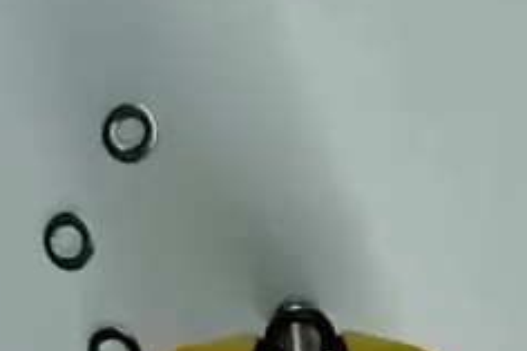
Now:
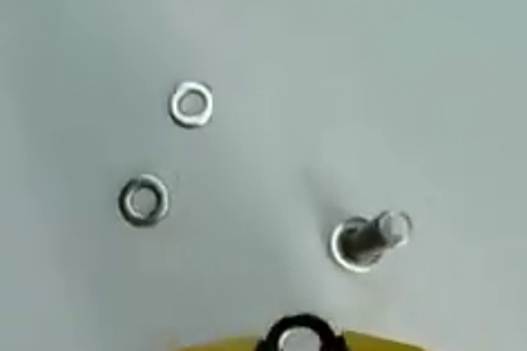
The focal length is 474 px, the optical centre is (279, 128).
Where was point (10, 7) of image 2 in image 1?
out of view
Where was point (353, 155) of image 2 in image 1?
[317, 221]
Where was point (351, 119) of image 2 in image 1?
[321, 175]
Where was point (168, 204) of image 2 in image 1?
[96, 249]
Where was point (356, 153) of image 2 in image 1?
[320, 218]
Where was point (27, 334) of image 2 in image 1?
out of view
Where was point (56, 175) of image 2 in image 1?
out of view
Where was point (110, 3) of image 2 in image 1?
out of view
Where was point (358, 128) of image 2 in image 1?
[328, 187]
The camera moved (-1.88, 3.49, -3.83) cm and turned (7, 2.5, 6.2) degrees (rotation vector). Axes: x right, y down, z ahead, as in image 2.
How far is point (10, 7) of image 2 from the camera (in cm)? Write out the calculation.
Same point in image 1: out of view, so can't triangulate
Estimated depth ≈ 20.1 cm
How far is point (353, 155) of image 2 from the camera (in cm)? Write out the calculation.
Same point in image 1: (317, 221)
Lens distortion: small
Without the rotation = (317, 221) rotated by (-7, -2.5, -6.2) degrees = (310, 279)
Parallax in y = 279 − 155 = 124 px
Pixels from centre = 279 − 128 = 151 px
Depth = (focal length × move down − pixels from centre × move ahead) / parallax = (474 × 3.49 − 151 × (-3.83)) / 124 = (1654.26 − (-578.33)) / 124 = 2232.59 / 124 = 18.0 cm
